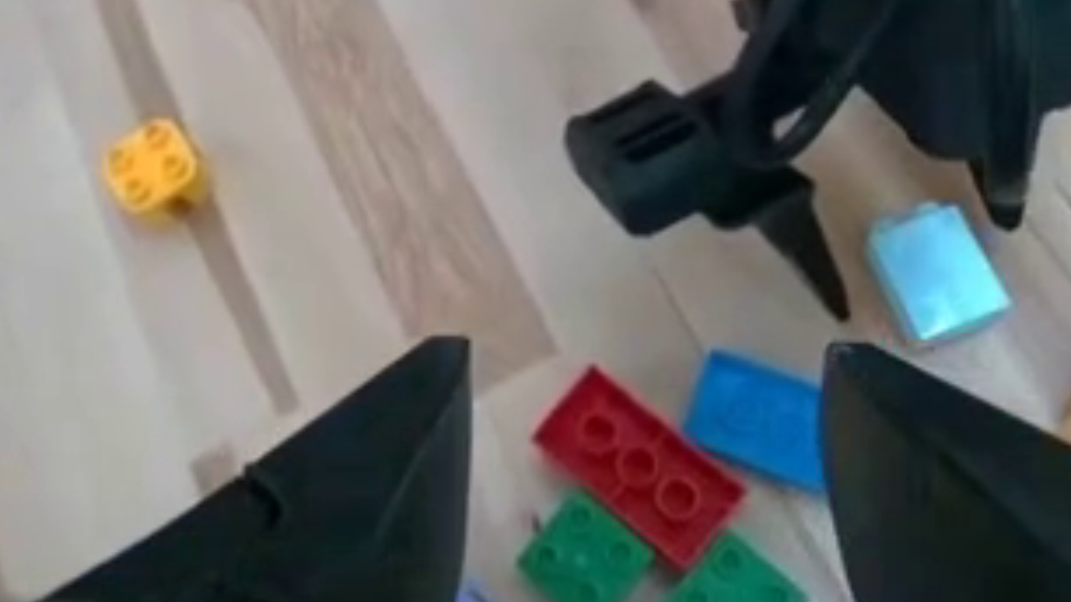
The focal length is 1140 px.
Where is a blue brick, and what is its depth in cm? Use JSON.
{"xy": [757, 411], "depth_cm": 36.9}
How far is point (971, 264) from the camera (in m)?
0.376
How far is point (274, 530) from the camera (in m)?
0.067
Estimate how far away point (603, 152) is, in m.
0.312
